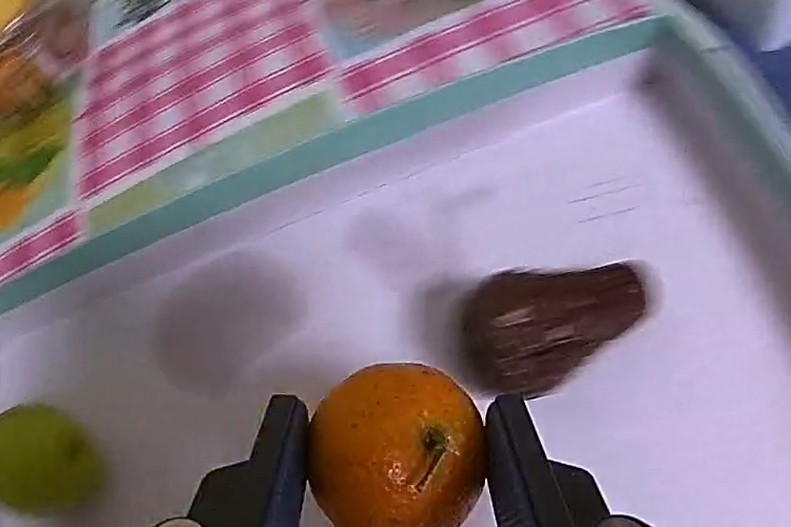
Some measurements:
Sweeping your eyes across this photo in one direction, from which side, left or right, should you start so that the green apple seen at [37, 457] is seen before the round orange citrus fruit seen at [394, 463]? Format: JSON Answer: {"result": "left"}
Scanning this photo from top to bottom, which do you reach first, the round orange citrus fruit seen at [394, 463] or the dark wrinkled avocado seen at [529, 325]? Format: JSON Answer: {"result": "the dark wrinkled avocado"}
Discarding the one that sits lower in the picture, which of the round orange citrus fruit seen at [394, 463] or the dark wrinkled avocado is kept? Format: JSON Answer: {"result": "the dark wrinkled avocado"}
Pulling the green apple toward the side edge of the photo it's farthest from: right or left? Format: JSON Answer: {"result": "right"}
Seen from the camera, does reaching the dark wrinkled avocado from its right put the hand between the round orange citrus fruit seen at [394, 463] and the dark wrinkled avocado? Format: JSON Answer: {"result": "no"}
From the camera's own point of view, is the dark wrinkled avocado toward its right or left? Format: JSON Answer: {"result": "right"}
